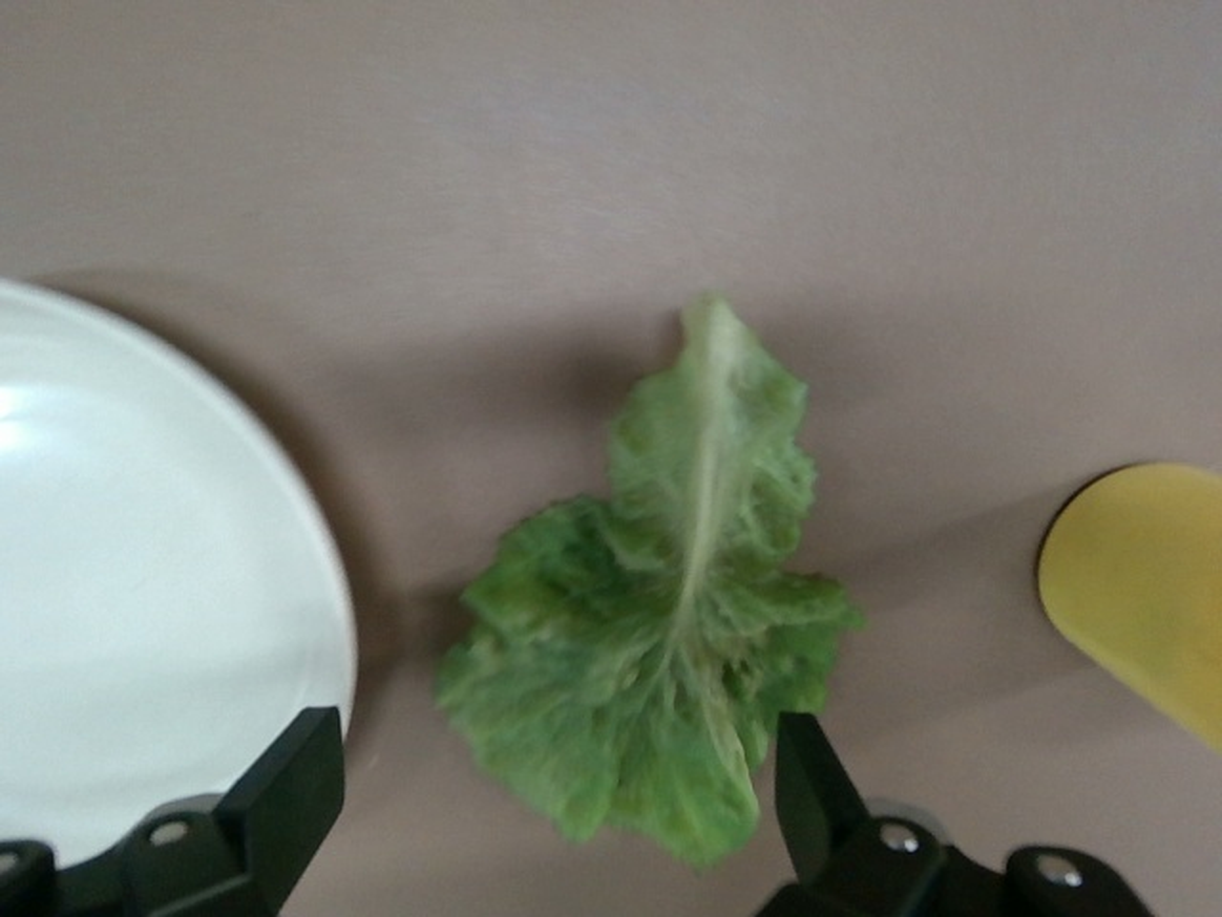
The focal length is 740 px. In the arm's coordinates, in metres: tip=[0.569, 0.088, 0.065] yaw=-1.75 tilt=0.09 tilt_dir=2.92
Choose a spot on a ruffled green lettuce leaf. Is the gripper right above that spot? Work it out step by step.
Ruffled green lettuce leaf: at (659, 652)
Going straight down, the gripper lands at: (577, 632)
Offset right in the image ≈ 0.025 m
Offset up in the image ≈ -0.007 m
Image right, in the arm's axes = (cos(yaw), sin(yaw)) = (cos(-1.75), sin(-1.75)) = (-0.178, -0.984)
Image up, in the arm's axes = (-sin(yaw), cos(yaw)) = (0.984, -0.178)
Move = offset right · image right + offset up · image up = 0.025 · (-0.178, -0.984) + (-0.007) · (0.984, -0.178) = (-0.011, -0.023) m
Target = tip + move = (0.569, 0.088) + (-0.011, -0.023) = (0.558, 0.065) m
Length of the move = √((-0.011)² + (-0.023)²) = 0.025 m
Lined up (within 0.02 m)? 0.025 ≥ 0.02, so no
